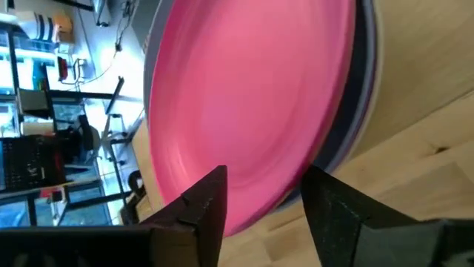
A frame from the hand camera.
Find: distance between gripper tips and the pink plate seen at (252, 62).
about 3 inches
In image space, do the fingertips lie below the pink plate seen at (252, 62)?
yes
